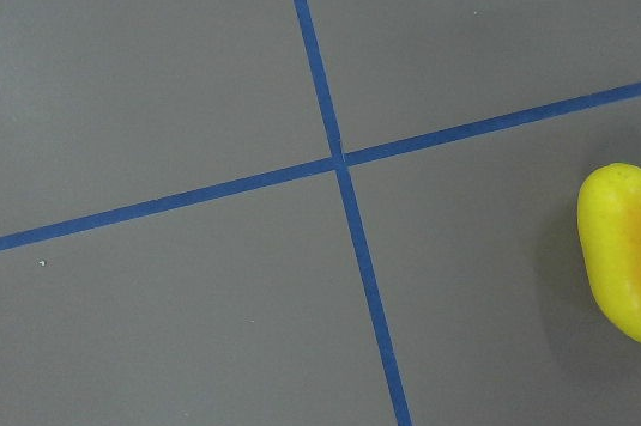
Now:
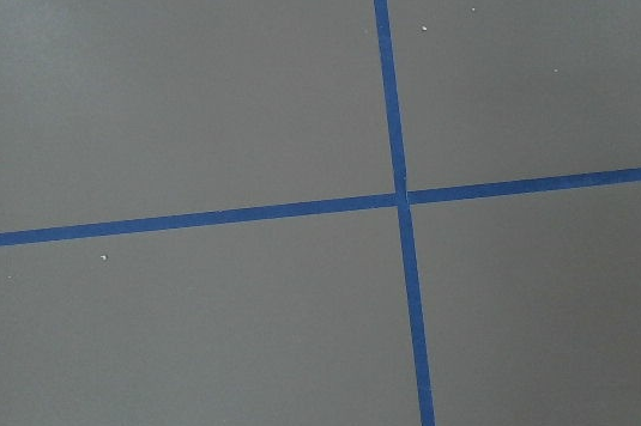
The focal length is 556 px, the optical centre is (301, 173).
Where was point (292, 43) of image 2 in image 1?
[209, 21]
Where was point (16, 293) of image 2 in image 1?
out of view
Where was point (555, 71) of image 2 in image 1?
[475, 13]
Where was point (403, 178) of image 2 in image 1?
[337, 141]
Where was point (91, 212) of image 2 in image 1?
[25, 218]
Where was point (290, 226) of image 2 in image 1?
[230, 205]
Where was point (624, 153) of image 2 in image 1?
[555, 86]
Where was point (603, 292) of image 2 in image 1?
[554, 228]
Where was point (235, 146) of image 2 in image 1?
[164, 131]
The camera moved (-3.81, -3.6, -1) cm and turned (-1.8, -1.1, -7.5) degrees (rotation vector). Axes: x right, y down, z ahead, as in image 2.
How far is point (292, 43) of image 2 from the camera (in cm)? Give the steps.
In image 1: (209, 21)
Lens distortion: small
Corrected for the turn = (209, 21) rotated by (1.8, 1.1, 7.5) degrees = (241, -8)
Disparity in x = 241 - 292 = -51 px
Pixels from centre = 241 - 301 = -60 px
Depth = (focal length × move right - pixels from centre × move ahead) / disparity = (556 × (-3.81) - (-60) × (-1)) / (-51) = (-2118.36 - 60) / (-51) = -2178.36 / (-51) = 42.7 cm
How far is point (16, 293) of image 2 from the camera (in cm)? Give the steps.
In image 1: out of view, so can't triangulate
Depth ≈ 43.2 cm
